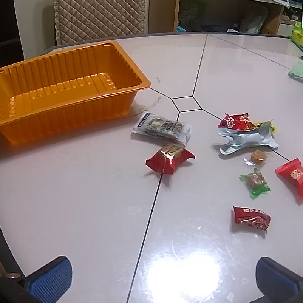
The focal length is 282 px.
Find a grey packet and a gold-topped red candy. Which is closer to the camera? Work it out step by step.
Grey packet: at (162, 127), depth ~ 43.3 cm
Gold-topped red candy: at (170, 158), depth ~ 37.8 cm
Comparison: 37.8 < 43.3
Answer: gold-topped red candy
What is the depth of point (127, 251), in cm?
32.8
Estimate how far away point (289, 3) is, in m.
1.15
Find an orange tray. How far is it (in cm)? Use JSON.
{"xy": [12, 118], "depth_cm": 36.8}
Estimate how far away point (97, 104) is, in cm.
43.1
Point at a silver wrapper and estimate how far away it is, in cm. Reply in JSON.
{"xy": [247, 135], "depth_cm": 43.4}
